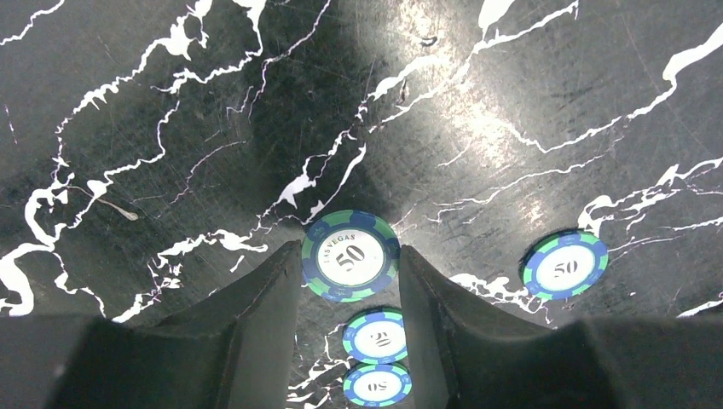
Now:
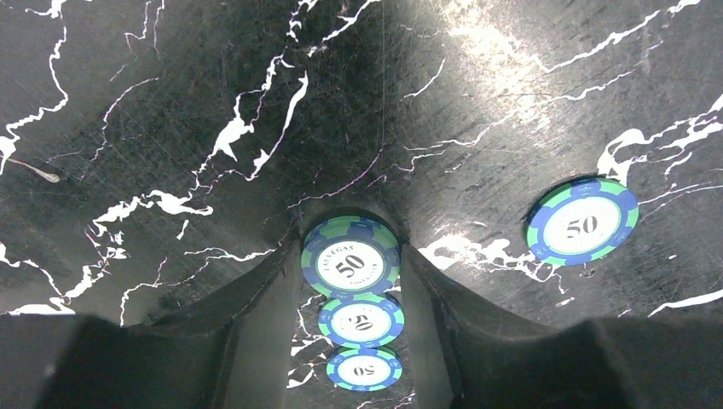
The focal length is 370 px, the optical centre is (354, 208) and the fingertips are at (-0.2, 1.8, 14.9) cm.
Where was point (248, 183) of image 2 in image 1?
[302, 227]
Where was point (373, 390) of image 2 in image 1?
[383, 406]
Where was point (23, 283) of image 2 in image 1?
[74, 309]
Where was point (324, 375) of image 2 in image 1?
[338, 396]
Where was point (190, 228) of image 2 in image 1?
[244, 263]
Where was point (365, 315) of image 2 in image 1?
[385, 332]
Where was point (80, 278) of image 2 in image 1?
[130, 305]
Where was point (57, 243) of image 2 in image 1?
[118, 273]
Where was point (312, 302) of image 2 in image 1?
[339, 328]
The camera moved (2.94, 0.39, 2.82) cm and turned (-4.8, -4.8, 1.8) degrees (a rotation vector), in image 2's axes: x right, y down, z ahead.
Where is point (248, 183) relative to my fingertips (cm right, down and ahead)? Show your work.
Same point in image 1: (302, 227)
Lens distortion: small
Without the rotation = (302, 227) rotated by (4.8, 4.8, -1.8) degrees = (333, 197)
Parallax in x = 333 - 248 = 85 px
Pixels from centre = 333 - 354 = -21 px
Depth = (focal length * move right - pixels from centre * move ahead) / parallax = (370 * 2.94 - (-21) * 2.82) / 85 = (1087.8 - (-59.22)) / 85 = 1147.02 / 85 = 13.5 cm
Right of the camera = (x - centre x) * depth / focal length = (248 - 354) * 13.5 / 370 = -3.9 cm
Down from the camera = (y - centre y) * depth / focal length = (183 - 208) * 13.5 / 370 = -0.9 cm
From the fingertips = (right, down, depth) - fingertips = (-3.9, -0.9, 13.5) - (-0.2, 1.8, 14.9) = (-3.7, -2.7, -1.4) cm
Between the fingers? no
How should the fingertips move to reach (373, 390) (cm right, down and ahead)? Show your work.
Same point in image 1: (383, 406)
Lens distortion: small
Without the rotation = (383, 406) rotated by (4.8, 4.8, -1.8) degrees = (418, 368)
Parallax in x = 418 - 373 = 45 px
Pixels from centre = 418 - 354 = 64 px
Depth = (focal length * move right - pixels from centre * move ahead) / parallax = (370 * 2.94 - 64 * 2.82) / 45 = (1087.8 - 180.48) / 45 = 907.32 / 45 = 20.2 cm
Right of the camera ≈ 1.0 cm
Down from the camera ≈ 10.1 cm
From the fingertips = (right, down, depth) - fingertips = (1.0, 10.1, 20.2) - (-0.2, 1.8, 14.9) = (1.2, 8.3, 5.3) cm
Between the fingers? no
